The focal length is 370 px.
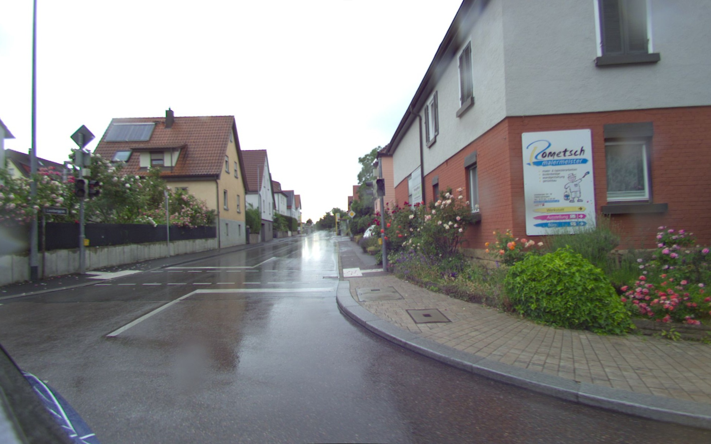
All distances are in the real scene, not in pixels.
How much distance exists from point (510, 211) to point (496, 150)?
1.39 m

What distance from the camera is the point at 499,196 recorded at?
785cm

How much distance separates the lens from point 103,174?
13054 mm

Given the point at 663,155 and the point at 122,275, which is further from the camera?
the point at 122,275

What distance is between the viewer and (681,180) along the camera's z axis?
23.0 ft

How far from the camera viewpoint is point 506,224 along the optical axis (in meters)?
7.62

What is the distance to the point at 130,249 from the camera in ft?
49.4

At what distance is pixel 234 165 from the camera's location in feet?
103

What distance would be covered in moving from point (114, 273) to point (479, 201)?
39.0 ft

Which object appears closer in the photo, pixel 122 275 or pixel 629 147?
pixel 629 147

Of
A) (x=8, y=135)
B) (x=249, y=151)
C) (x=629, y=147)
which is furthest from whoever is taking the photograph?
(x=249, y=151)

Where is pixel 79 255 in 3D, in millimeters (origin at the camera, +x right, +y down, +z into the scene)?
(-8595, 1077, 11714)

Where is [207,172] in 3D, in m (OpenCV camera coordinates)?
(-10.05, -3.29, 26.13)

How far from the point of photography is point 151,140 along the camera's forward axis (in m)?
28.4

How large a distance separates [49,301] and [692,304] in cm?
1145

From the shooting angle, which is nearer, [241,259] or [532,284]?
[532,284]

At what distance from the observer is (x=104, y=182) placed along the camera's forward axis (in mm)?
13419

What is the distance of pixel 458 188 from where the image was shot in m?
10.7

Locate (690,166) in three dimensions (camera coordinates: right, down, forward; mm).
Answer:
(6455, -995, 7000)

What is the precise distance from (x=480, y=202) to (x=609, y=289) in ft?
14.0

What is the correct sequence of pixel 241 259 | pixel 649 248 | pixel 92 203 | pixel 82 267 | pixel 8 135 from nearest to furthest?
1. pixel 649 248
2. pixel 82 267
3. pixel 92 203
4. pixel 8 135
5. pixel 241 259

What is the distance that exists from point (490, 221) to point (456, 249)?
1.17 metres

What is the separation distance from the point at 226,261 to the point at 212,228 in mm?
3907
